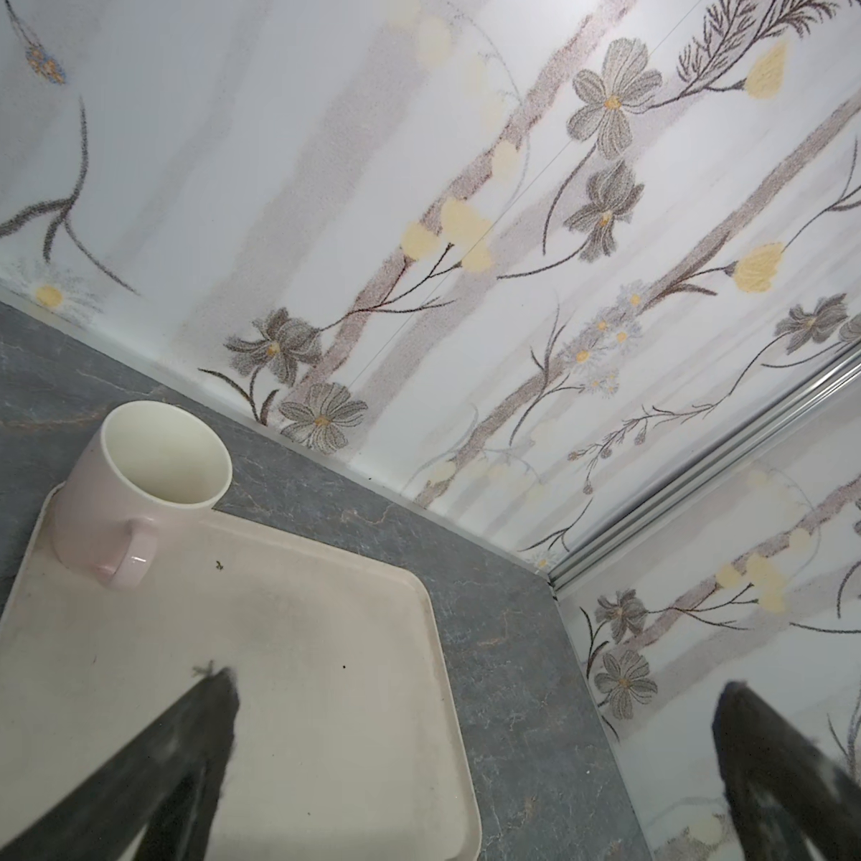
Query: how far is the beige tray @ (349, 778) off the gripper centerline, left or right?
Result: 9.3 centimetres left or so.
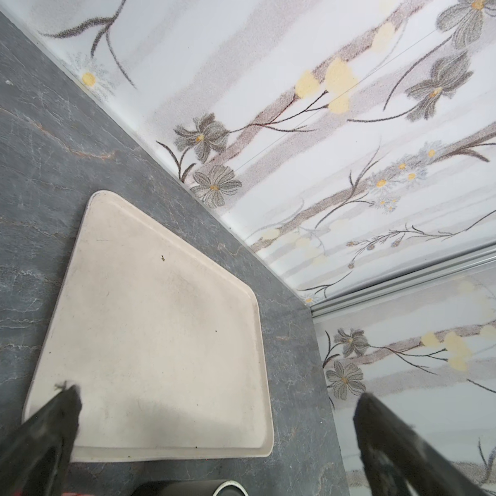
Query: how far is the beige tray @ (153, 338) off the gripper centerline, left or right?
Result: 7.2 centimetres left or so.
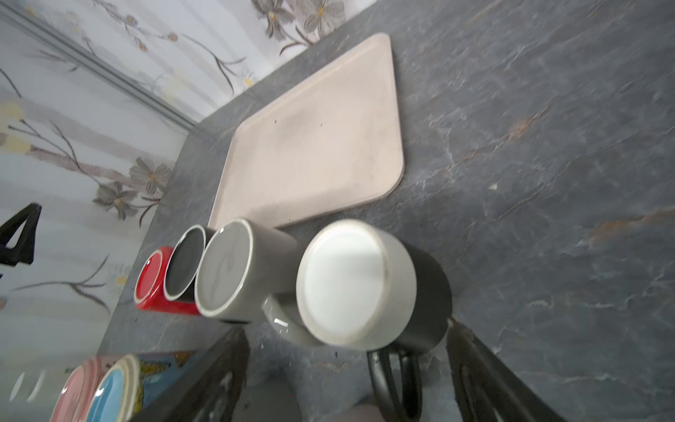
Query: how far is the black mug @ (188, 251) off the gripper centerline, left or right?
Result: 18.5 centimetres left or so.
